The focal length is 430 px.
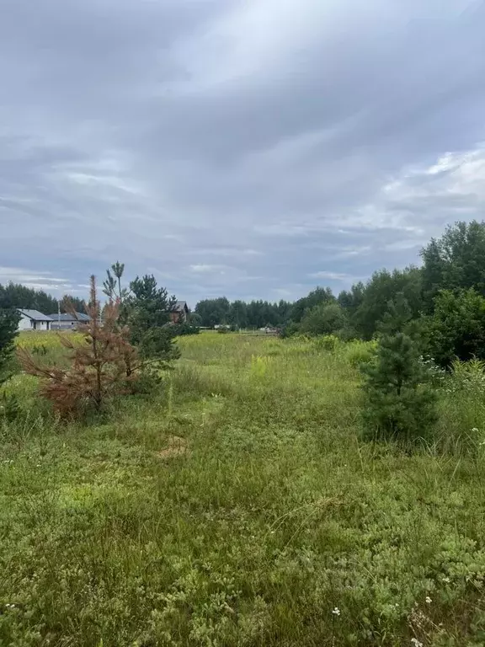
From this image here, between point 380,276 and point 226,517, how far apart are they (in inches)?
1143

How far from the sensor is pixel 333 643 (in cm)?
207

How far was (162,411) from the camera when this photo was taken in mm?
7012

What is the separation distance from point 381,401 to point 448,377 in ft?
13.2

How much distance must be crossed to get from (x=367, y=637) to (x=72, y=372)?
5.58 meters

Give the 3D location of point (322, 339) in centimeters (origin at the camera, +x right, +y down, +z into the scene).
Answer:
(396, 81, 2094)

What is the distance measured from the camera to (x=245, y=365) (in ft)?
42.7

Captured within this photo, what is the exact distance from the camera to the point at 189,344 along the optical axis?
2078 cm

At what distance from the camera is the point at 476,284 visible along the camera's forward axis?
21.1 metres

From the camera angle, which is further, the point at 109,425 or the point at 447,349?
the point at 447,349

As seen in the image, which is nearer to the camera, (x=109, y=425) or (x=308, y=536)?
(x=308, y=536)

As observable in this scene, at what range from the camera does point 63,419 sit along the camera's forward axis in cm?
643

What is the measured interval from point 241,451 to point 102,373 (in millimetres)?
3011

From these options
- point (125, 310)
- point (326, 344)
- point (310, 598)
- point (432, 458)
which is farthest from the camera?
point (326, 344)

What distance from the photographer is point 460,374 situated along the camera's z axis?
7062 mm

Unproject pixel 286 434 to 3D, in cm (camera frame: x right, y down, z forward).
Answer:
(59, 148, 568)

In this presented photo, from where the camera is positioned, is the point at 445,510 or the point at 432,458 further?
the point at 432,458

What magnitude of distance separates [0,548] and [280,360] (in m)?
11.5

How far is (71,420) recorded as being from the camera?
6.44 m

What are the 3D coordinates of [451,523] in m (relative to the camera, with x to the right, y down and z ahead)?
(1.52, 1.45, 3.09)

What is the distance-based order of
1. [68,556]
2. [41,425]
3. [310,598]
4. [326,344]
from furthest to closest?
[326,344]
[41,425]
[68,556]
[310,598]

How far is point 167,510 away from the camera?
3447mm

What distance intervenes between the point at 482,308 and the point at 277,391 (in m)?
5.40
